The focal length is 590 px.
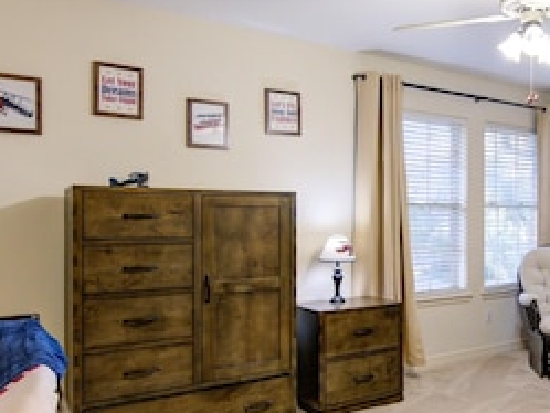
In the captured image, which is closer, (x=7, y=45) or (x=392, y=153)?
(x=7, y=45)

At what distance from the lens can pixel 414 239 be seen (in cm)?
457

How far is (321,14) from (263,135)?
2.97 feet

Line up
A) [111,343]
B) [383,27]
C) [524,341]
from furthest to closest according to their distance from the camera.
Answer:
[524,341] → [383,27] → [111,343]

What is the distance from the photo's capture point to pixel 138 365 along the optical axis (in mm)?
3165

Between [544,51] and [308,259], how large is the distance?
2217mm

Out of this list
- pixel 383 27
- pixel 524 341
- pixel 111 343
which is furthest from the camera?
pixel 524 341

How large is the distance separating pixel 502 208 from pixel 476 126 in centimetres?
79

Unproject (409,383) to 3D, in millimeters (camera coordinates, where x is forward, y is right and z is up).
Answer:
(4159, 1002, -1298)

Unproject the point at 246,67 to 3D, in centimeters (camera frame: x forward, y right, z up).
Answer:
(403, -13, 90)

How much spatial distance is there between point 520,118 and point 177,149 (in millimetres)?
3032

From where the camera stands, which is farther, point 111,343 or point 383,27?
point 383,27

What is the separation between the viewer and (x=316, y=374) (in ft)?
11.9

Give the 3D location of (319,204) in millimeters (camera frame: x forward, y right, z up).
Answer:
(4221, 354, 14)

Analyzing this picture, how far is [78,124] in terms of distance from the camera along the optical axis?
364cm

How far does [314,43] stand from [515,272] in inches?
107

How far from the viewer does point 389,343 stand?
12.4 ft

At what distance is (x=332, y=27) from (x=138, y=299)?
1992mm

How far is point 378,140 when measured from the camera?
4.28 metres

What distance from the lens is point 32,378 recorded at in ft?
4.69

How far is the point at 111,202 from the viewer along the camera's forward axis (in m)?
3.15

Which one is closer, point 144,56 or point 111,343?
point 111,343

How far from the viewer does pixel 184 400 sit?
3234mm
